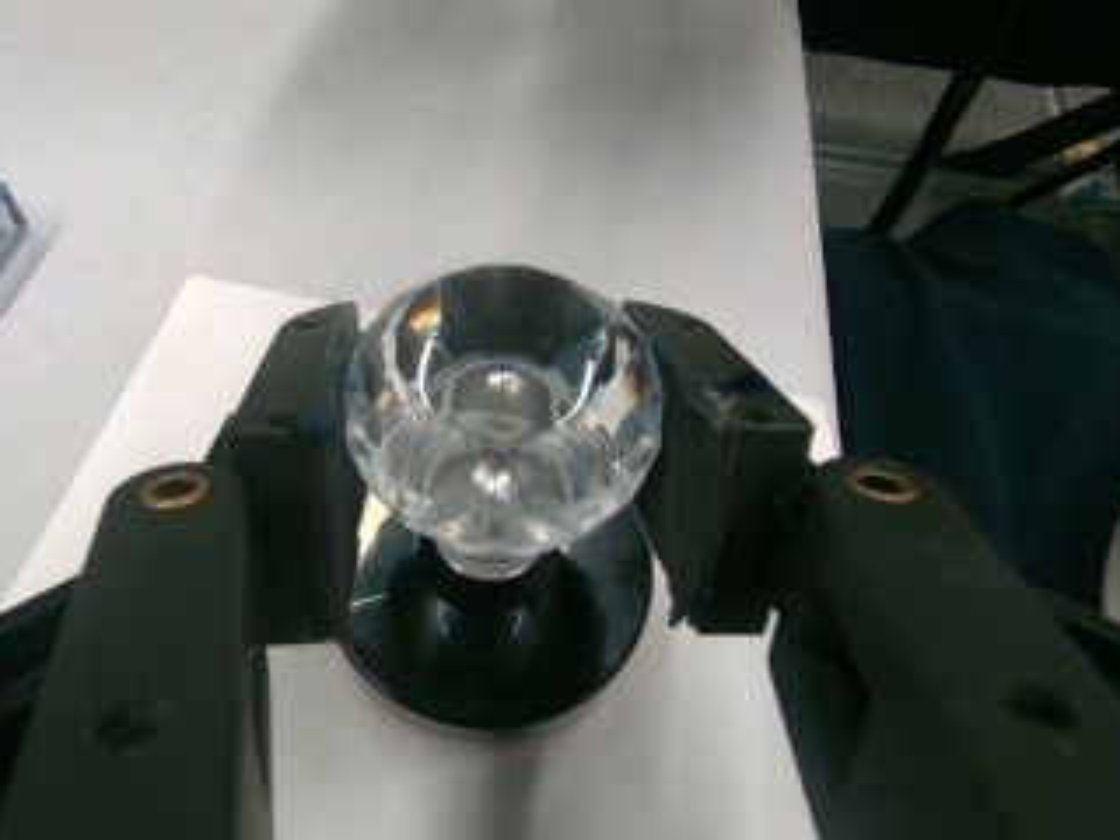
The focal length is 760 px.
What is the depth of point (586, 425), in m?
0.081
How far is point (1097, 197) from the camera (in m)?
1.088
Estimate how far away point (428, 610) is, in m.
0.103
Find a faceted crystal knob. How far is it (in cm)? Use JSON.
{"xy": [505, 393], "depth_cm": 8.3}
